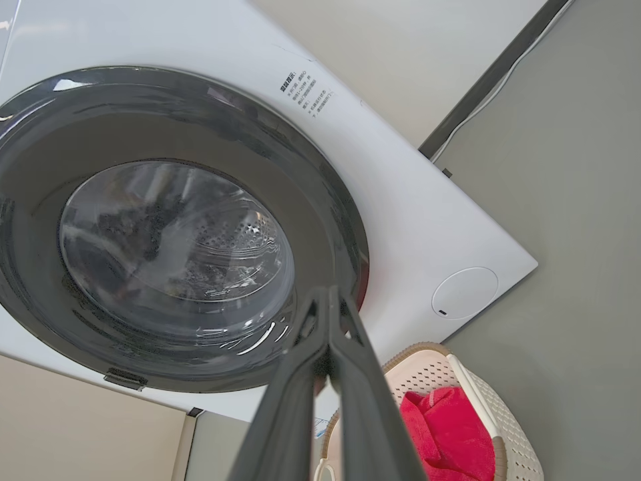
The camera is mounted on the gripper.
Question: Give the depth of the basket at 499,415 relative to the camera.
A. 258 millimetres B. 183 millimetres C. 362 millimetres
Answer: C.

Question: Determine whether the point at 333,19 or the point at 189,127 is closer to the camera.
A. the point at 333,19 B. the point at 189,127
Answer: B.

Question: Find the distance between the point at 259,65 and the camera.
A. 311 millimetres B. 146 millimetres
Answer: A.

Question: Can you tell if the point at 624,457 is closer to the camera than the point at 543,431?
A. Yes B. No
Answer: A.

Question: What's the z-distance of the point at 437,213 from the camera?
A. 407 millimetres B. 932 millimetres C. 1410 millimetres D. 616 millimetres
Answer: A.

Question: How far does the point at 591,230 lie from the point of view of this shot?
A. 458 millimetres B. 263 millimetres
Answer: A.

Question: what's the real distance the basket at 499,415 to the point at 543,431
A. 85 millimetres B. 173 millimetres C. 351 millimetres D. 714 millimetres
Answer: A.

